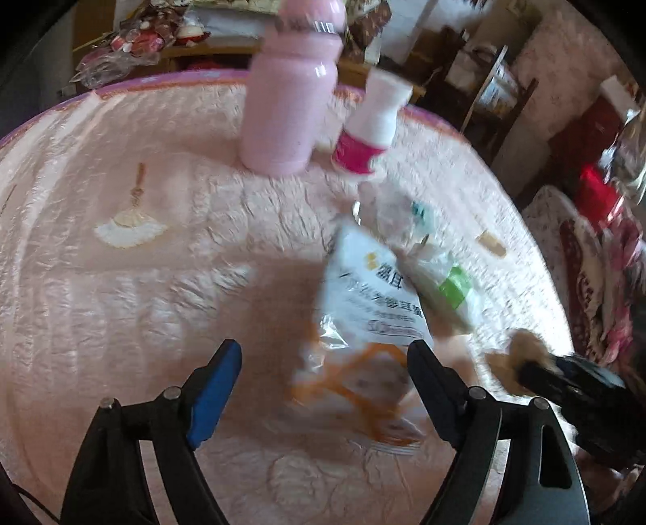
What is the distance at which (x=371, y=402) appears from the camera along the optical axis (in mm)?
107

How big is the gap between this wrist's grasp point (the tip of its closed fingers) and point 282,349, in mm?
26

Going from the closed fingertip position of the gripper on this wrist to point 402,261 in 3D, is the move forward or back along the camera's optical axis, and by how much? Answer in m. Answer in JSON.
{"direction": "forward", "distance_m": 0.037}

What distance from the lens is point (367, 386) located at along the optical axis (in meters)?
0.108

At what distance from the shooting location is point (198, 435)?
5.8 centimetres

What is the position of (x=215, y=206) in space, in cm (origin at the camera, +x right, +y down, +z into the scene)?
(-8.3, -5.5, 17.5)

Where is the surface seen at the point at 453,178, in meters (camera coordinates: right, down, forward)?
(0.201, -0.152, 0.320)

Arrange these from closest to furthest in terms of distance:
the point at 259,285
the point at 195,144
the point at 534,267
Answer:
the point at 259,285 → the point at 195,144 → the point at 534,267

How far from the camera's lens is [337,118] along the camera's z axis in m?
0.304

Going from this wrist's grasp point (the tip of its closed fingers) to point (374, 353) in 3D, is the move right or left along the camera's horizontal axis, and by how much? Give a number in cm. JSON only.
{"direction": "right", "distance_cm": 2.5}

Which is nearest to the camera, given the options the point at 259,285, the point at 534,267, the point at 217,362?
the point at 217,362

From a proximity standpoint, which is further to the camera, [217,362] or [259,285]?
[259,285]

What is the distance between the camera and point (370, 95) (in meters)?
0.165

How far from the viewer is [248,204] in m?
0.184

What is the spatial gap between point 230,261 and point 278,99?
120 millimetres

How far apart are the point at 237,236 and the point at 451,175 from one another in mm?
329

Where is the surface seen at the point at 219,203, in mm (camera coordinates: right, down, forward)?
(-81, -58, 177)

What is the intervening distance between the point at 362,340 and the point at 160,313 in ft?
0.387

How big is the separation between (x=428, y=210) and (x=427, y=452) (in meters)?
0.192

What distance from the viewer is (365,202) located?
0.201 metres

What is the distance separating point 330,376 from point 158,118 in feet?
1.133

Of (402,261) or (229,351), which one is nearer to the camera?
(229,351)

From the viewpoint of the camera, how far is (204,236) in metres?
0.159

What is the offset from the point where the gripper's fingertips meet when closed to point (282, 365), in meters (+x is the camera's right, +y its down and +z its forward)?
(-0.023, 0.016, 0.004)

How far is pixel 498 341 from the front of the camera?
0.191m

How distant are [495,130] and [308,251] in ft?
5.214

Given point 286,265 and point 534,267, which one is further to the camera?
point 534,267
